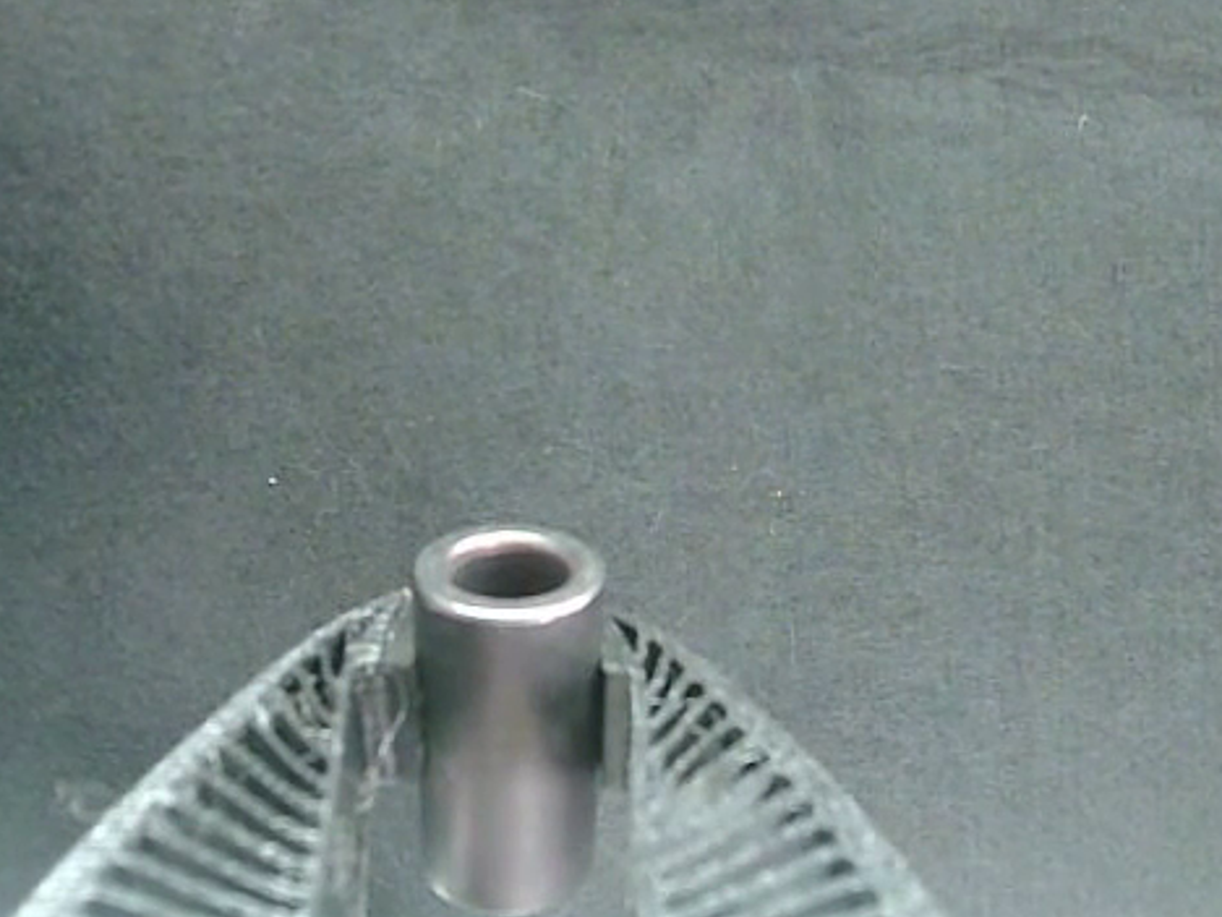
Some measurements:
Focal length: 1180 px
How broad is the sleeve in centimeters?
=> 1.9 cm
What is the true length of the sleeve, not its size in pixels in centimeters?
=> 4.3 cm
